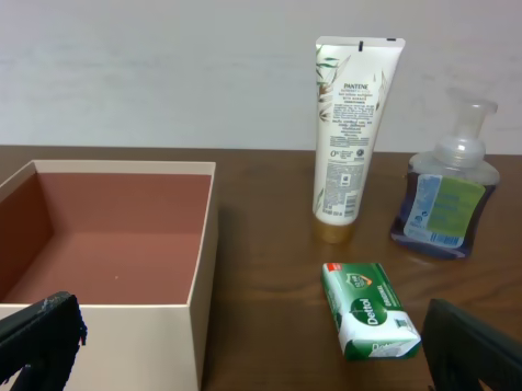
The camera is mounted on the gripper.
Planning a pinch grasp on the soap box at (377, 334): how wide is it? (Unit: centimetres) 5.5 cm
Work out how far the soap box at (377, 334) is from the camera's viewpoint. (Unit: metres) 0.262 m
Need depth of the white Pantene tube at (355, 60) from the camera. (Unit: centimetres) 31.5 cm
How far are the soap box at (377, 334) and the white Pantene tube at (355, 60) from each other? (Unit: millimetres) 229 mm
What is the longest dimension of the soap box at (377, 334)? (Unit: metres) 0.084 m
